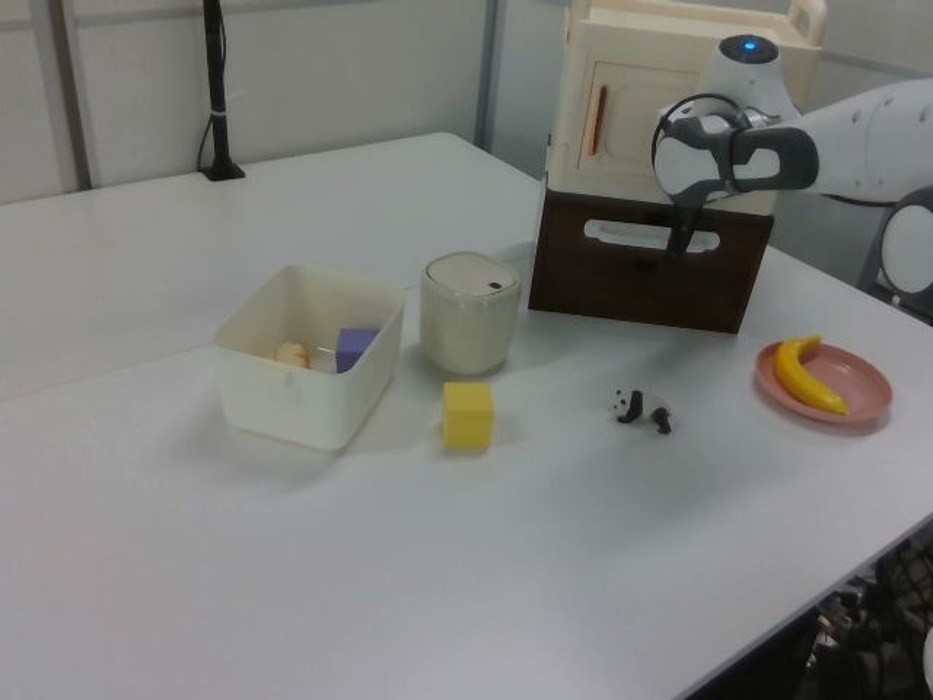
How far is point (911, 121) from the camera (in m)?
0.75
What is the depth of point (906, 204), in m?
0.70
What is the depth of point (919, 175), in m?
0.75
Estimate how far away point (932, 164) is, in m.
0.73
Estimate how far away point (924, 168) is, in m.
0.74
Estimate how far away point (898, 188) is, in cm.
78.6
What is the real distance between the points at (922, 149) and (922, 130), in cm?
1.5
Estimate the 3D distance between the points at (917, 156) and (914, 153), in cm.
0.4
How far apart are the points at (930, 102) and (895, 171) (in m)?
0.06
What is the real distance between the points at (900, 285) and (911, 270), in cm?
2.3
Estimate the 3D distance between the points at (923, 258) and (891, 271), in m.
0.04
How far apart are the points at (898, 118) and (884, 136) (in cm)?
1.9
